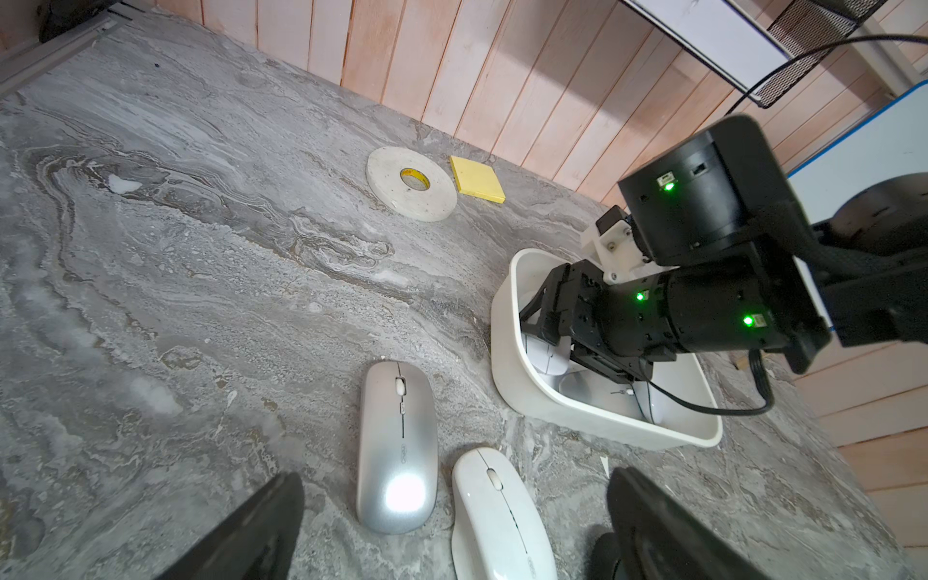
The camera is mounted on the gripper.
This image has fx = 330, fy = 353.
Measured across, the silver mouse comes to 5.3cm.
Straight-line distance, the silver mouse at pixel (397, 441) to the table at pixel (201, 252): 21.2cm.
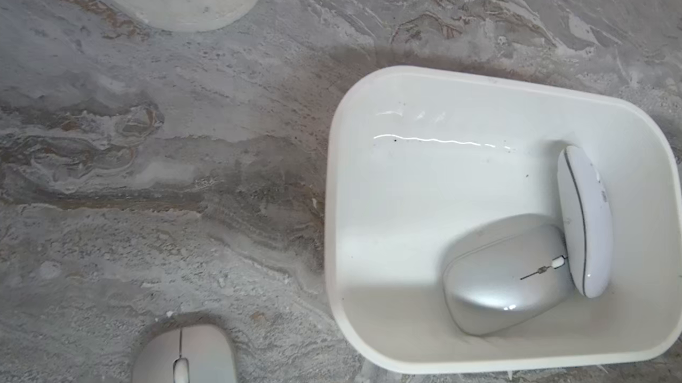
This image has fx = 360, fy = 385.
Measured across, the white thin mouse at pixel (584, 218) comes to 3.7cm.
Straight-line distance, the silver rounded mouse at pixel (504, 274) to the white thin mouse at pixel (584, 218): 7.5cm.
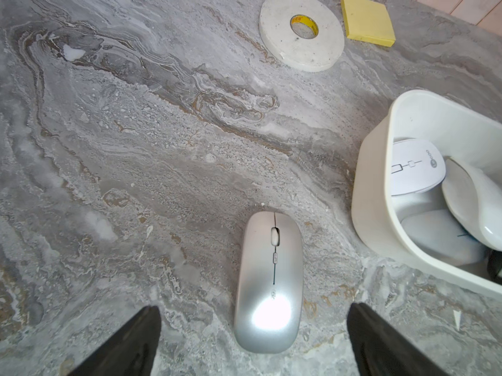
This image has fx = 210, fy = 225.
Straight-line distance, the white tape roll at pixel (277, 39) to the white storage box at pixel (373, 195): 21.7cm.
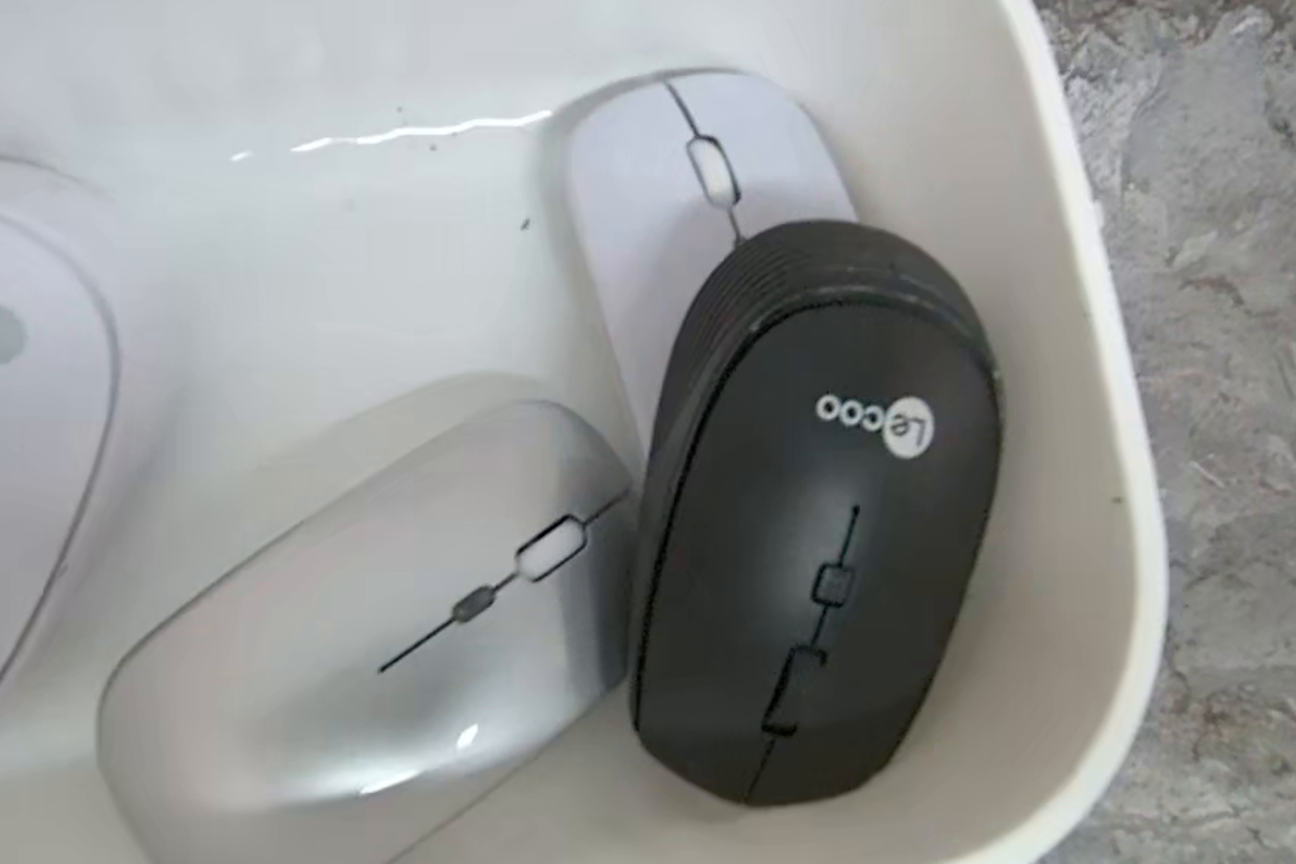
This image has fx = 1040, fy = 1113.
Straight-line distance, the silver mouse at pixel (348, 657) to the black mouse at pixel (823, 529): 9.0cm.
